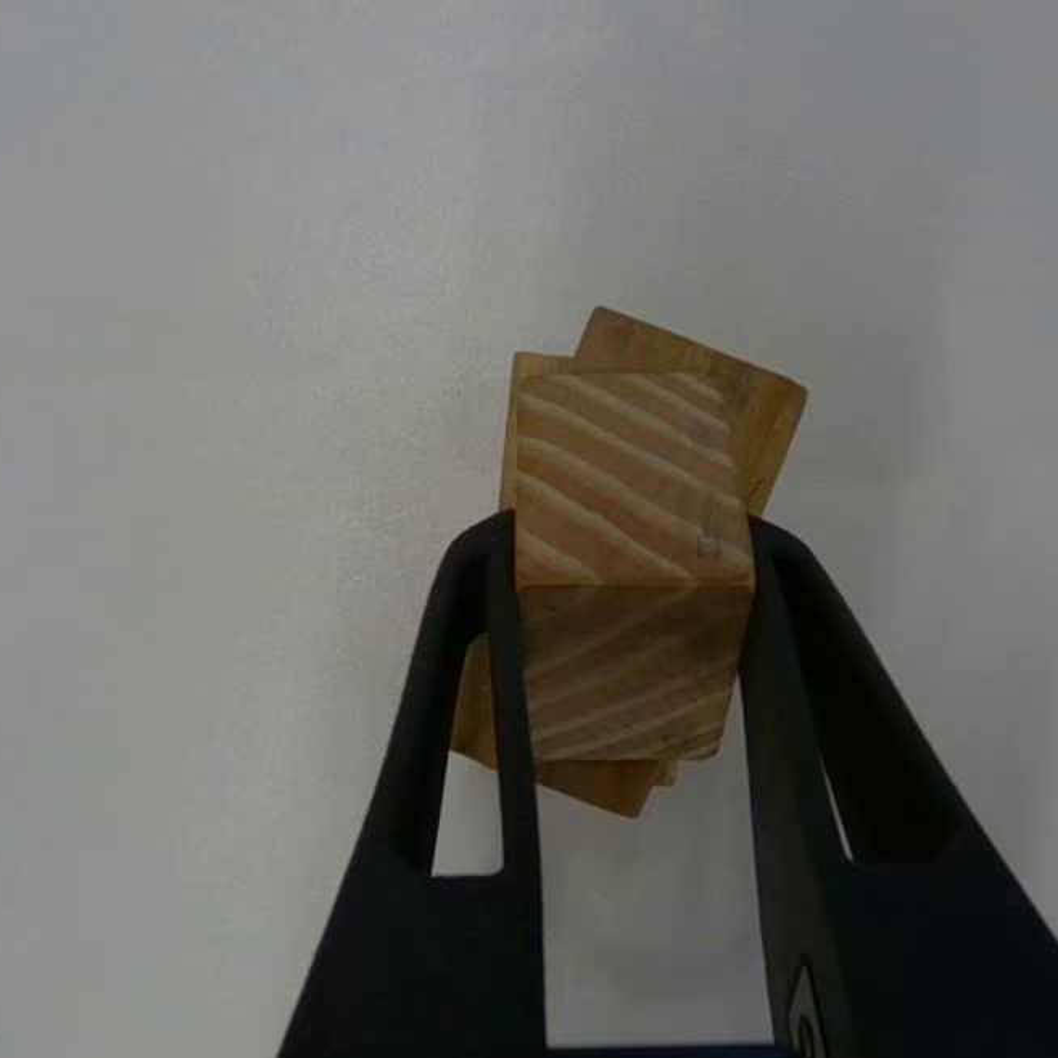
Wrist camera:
How long is it, the triangular block?
Answer: 4.9 centimetres
How much is the width of the triangular block?
Answer: 2.6 centimetres
